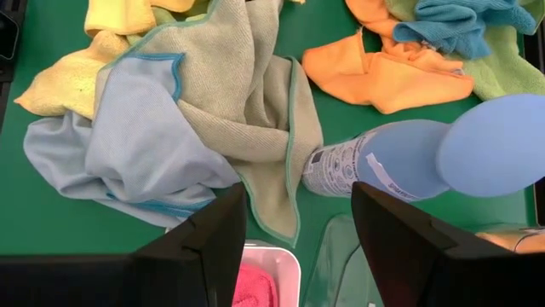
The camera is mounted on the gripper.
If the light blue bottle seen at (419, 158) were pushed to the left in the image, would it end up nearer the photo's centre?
yes
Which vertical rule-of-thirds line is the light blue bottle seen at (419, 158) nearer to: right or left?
right
